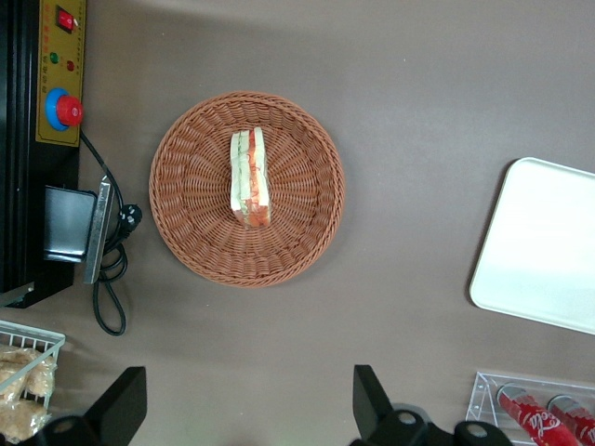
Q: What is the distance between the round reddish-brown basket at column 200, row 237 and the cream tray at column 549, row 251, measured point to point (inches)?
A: About 23.2 in.
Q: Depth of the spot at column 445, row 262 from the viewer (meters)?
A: About 0.615 m.
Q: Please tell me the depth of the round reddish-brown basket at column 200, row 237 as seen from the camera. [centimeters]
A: About 57.8 cm.
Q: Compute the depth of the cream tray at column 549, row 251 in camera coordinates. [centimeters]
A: About 61.4 cm.
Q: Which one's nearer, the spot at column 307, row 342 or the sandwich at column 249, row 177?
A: The sandwich at column 249, row 177.
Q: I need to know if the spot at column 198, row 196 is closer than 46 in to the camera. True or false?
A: True.
